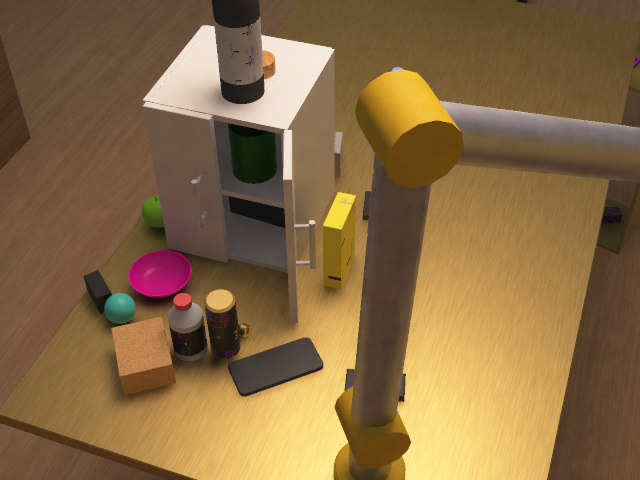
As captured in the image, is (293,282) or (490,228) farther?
(490,228)

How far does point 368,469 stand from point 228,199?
2.410 ft

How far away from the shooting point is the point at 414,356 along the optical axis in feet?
5.29

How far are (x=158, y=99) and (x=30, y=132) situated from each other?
2.15m

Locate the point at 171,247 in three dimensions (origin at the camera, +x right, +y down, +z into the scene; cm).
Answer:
(-29.5, 1.5, 180.0)

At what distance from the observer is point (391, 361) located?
117.9 centimetres

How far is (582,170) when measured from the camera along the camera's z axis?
1041 millimetres

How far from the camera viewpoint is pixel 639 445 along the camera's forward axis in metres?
2.51

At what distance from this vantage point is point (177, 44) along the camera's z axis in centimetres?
396.6

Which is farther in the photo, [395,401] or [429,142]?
[395,401]

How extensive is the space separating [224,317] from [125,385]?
0.676ft

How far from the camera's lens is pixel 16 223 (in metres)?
3.17

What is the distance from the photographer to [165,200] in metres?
1.71

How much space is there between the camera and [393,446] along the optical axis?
1.30 m

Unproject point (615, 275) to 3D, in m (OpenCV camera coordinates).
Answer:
(0.969, 0.116, 2.966)

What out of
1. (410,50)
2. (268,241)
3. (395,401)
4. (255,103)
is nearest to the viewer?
(395,401)

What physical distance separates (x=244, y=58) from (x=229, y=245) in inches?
17.20
